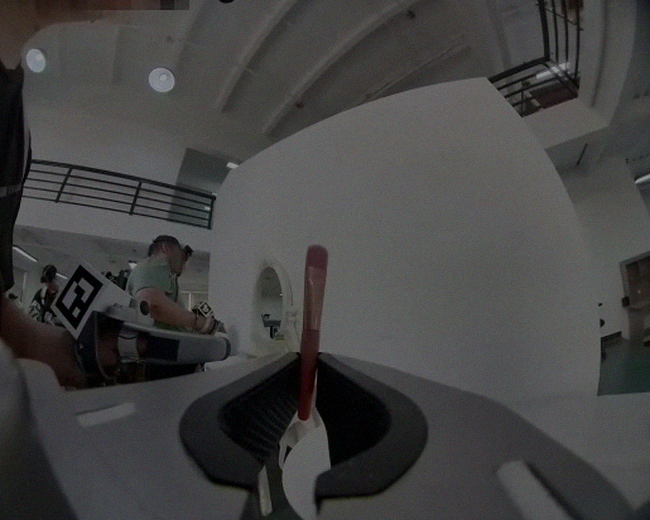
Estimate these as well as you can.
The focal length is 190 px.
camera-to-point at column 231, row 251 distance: 7.5 feet
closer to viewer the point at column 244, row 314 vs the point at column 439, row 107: the point at column 439, row 107
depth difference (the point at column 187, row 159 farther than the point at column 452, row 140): 11.1 feet
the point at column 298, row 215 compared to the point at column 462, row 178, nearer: the point at column 462, row 178
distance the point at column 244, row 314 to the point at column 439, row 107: 7.1 feet
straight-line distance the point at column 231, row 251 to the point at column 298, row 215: 4.6 feet
